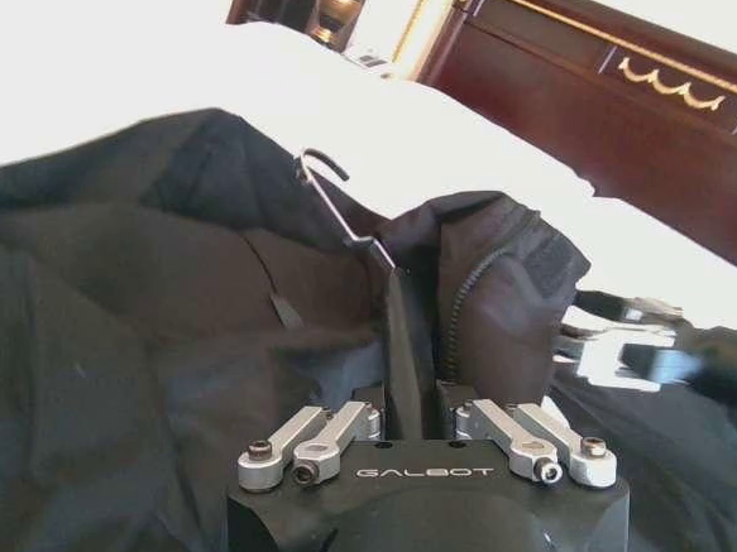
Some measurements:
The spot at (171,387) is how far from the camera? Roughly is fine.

21 cm

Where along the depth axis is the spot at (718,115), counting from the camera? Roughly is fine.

151 cm

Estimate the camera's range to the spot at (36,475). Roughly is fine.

14 cm

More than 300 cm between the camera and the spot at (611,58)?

no

